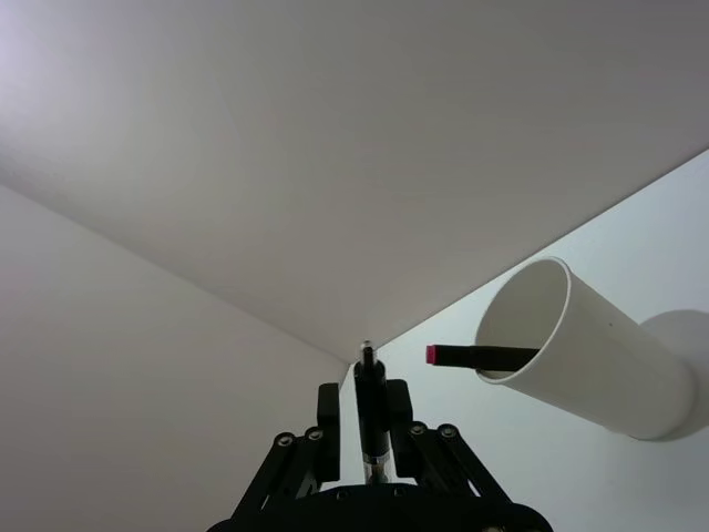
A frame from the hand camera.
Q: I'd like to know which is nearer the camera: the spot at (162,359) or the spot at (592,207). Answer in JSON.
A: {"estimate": "spot at (592,207)"}
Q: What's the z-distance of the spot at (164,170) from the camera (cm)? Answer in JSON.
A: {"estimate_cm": 63.8}
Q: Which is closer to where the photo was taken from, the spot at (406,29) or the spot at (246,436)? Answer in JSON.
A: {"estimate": "spot at (406,29)"}
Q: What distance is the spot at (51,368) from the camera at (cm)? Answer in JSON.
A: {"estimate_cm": 72.8}
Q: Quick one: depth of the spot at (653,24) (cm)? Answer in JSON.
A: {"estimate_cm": 30.1}
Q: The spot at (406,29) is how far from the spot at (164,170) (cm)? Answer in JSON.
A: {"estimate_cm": 42.6}
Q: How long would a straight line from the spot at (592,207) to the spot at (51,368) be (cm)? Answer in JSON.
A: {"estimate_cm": 83.6}
